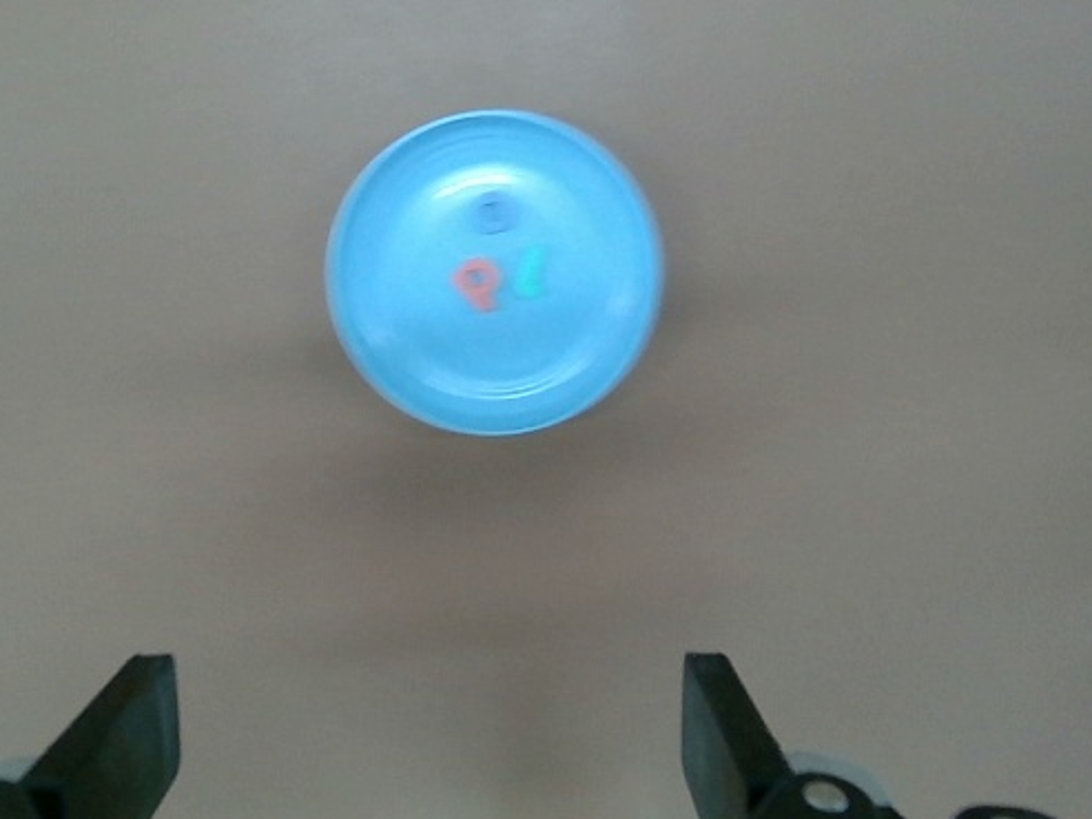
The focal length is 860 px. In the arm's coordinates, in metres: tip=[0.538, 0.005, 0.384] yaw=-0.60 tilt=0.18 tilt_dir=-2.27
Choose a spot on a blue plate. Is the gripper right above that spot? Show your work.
Blue plate: at (492, 244)
Where the gripper would land: (481, 286)
Offset right in the image: about 0.008 m
Offset up in the image: about 0.026 m
Image right, in the arm's axes = (cos(yaw), sin(yaw)) = (cos(-0.60), sin(-0.60)) = (0.825, -0.565)
Image up, in the arm's axes = (-sin(yaw), cos(yaw)) = (0.565, 0.825)
Move = offset right * image right + offset up * image up = 0.008 * (0.825, -0.565) + 0.026 * (0.565, 0.825) = (0.021, 0.017) m
Target = tip + move = (0.538, 0.005) + (0.021, 0.017) = (0.559, 0.022) m
Length of the move = sqrt(0.021^2 + 0.017^2) = 0.027 m
Lined up (within 0.02 m)? 0.027 >= 0.02, so no
